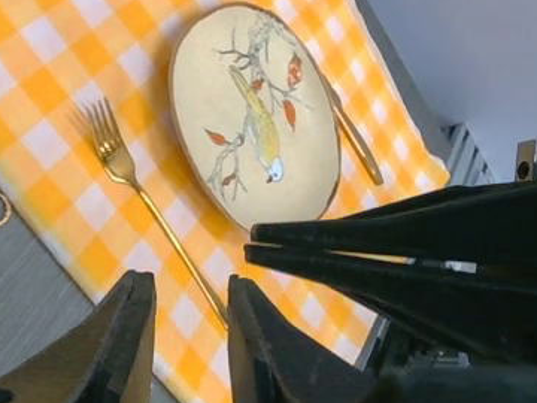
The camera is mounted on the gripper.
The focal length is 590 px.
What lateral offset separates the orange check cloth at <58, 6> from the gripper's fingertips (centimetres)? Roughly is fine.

Probably 9 centimetres left.

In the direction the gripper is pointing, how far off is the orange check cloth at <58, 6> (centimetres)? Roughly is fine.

Approx. 28 centimetres.

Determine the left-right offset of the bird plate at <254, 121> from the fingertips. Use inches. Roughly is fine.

2 inches right, approximately.

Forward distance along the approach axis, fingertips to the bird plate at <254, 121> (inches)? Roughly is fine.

12 inches from the fingertips.

